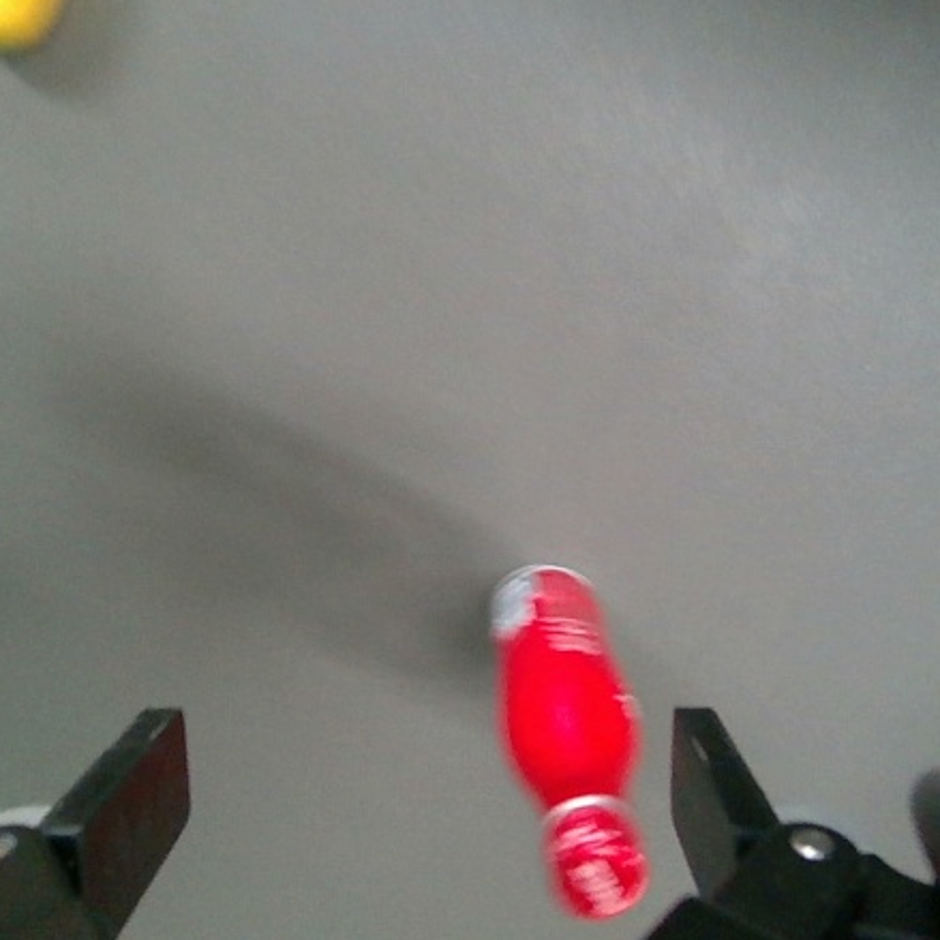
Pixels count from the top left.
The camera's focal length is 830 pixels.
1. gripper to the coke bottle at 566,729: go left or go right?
right
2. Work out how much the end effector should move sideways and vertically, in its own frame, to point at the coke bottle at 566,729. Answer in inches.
1.6 inches right; 2.4 inches down
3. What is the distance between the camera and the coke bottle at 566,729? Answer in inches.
11.1 inches
